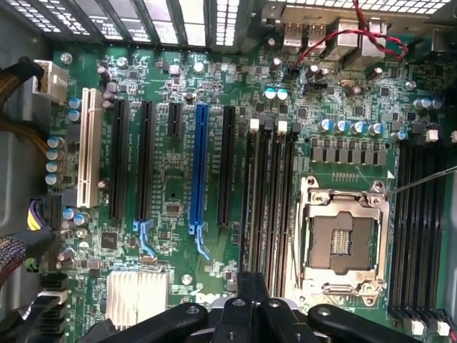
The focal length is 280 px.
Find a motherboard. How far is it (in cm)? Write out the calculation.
Position in the image: (201, 167)
Opposite edges: (48, 190), (445, 190)
Size in pixels = 445 − 48 = 397 px
Real size ≈ 31.2 cm
Depth = focal length × real size / size in pixels = 280 × 31.2 / 397 = 22.0 cm
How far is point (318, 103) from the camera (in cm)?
22.2
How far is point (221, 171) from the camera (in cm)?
21.6
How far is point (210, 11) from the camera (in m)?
0.162
